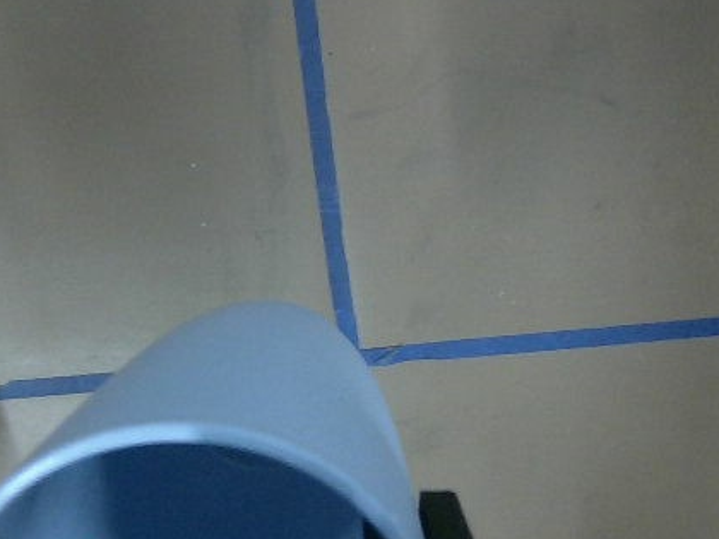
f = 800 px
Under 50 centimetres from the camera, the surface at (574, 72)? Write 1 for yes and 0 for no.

1

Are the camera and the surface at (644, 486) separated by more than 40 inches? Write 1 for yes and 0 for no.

0

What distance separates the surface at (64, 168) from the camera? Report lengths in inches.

Around 14.7 inches

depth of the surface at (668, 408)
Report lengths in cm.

Around 40.6 centimetres

